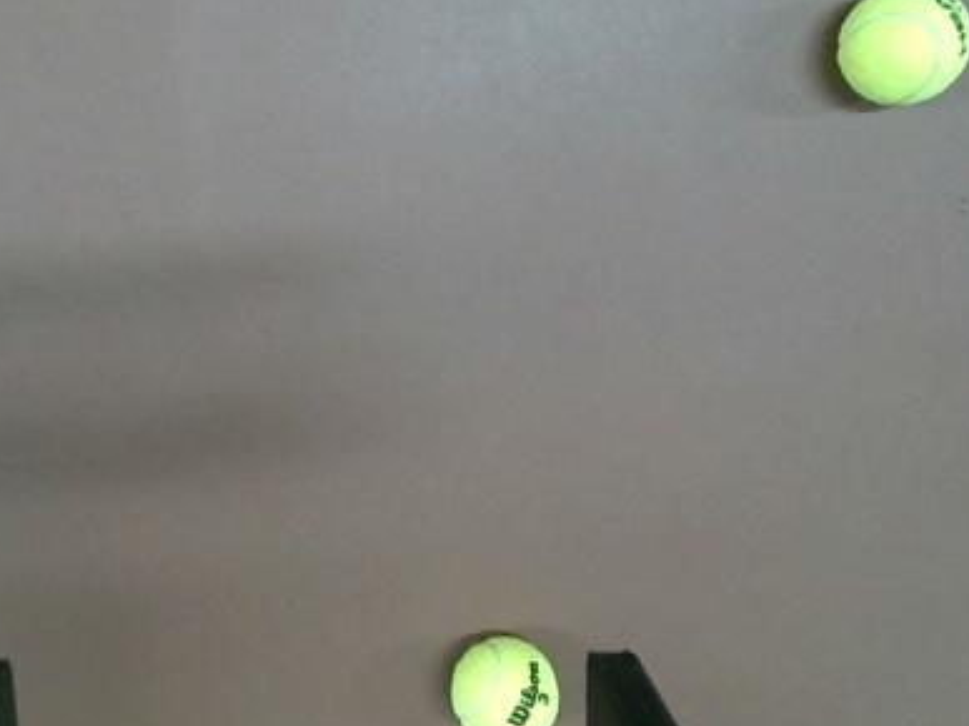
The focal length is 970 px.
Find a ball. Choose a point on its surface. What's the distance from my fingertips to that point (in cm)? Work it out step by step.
Where the fingertips would meet: at (302, 669), depth ≈ 16.4 cm
Ball: at (907, 38), depth ≈ 51.4 cm
Forward = object depth - fingertip depth = 51.4 - 16.4 = 35.0 cm
Right of the fingertips ≈ 30.0 cm
Down from the fingertips ≈ -20.8 cm
Total distance = √(forward² + right² + down²) = √(35.0² + 30.0² + (-20.8)²) = 50.6 cm
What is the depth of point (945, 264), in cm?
59.2
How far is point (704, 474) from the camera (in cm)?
62.1
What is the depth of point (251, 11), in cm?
55.8
